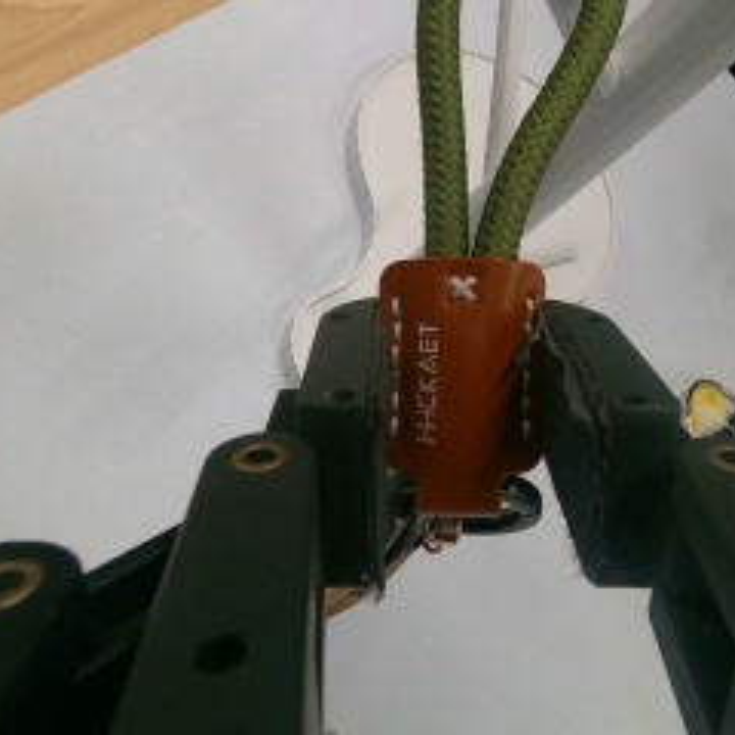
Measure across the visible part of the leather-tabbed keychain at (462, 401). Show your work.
Actual size ≈ 3.7 cm
Edges: (462, 258), (462, 516)
Size in the image = 516 − 258 = 258 px
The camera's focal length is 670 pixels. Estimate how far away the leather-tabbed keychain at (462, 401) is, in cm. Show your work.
Depth = focal length × actual size ÷ size in the image = 670 × 3.7 ÷ 258 = 9.6 cm
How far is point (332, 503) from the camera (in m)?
0.078
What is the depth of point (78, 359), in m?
0.256
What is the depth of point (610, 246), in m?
0.394
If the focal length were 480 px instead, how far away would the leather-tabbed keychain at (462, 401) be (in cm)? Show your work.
Depth = focal length × actual size ÷ size in the image = 480 × 3.7 ÷ 258 = 6.9 cm
